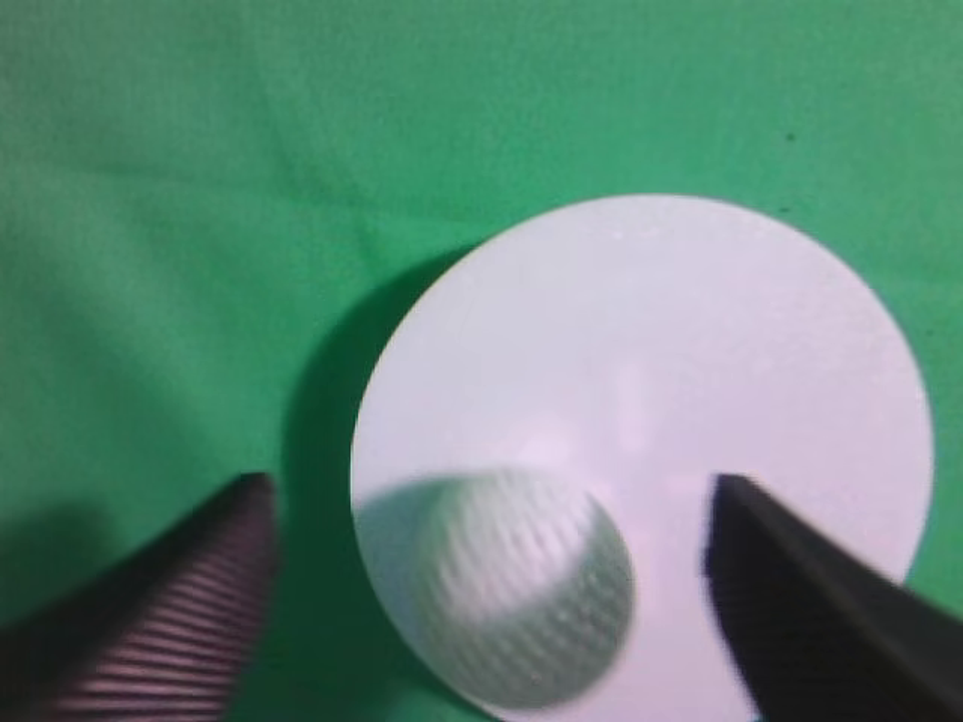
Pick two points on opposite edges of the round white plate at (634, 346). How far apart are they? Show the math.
Actual size ≈ 12.7 cm
Opposite edges: (352, 458), (932, 458)
Size in pixels = 932 - 352 = 580 px
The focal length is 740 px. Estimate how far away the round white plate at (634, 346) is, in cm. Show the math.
Depth = focal length × actual size / size in pixels = 740 × 12.7 / 580 = 16.2 cm
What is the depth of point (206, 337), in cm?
18.4
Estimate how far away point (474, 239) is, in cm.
17.6
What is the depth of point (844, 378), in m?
0.16
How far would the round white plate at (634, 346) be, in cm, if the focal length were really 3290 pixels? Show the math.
Depth = focal length × actual size / size in pixels = 3290 × 12.7 / 580 = 72.0 cm
